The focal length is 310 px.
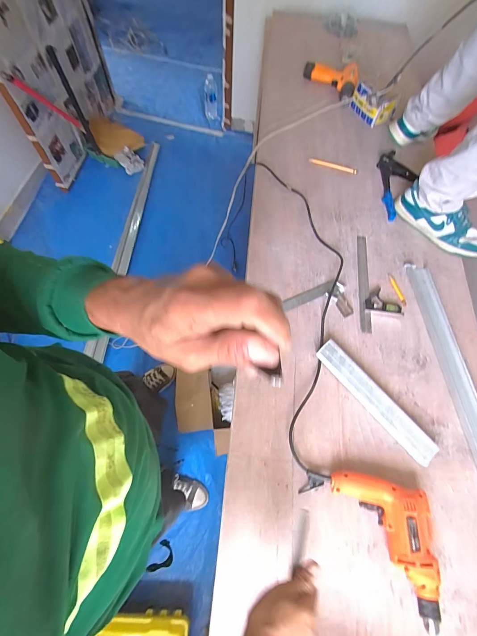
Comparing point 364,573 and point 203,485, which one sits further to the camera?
point 203,485

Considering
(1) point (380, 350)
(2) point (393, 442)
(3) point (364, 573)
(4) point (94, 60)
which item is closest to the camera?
(3) point (364, 573)

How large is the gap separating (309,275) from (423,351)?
1.087ft

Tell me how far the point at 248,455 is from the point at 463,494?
1.444 feet

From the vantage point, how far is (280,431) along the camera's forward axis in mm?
652

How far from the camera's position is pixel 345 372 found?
0.688 m

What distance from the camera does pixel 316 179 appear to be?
3.187 ft

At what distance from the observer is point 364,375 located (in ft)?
2.262

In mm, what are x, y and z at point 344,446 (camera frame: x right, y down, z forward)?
(223, 272, 644)

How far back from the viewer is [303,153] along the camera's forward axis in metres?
1.003

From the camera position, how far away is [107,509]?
290 millimetres

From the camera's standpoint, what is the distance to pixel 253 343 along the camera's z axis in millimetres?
191

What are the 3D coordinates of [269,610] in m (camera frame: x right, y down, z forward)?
(0.039, 0.376, 0.393)

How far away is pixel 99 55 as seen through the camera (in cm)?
178.3

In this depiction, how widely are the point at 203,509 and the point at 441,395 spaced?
960mm

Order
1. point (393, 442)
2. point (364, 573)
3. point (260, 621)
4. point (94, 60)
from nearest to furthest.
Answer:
point (260, 621) → point (364, 573) → point (393, 442) → point (94, 60)

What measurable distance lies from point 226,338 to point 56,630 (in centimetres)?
22.5

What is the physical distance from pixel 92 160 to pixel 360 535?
2.148 metres

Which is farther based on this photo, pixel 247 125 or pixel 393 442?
pixel 247 125

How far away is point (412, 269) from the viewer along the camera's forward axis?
813 millimetres

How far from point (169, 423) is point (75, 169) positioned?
5.076 ft

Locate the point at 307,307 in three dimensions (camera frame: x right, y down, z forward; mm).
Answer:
(176, -27, 771)

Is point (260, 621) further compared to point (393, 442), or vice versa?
point (393, 442)
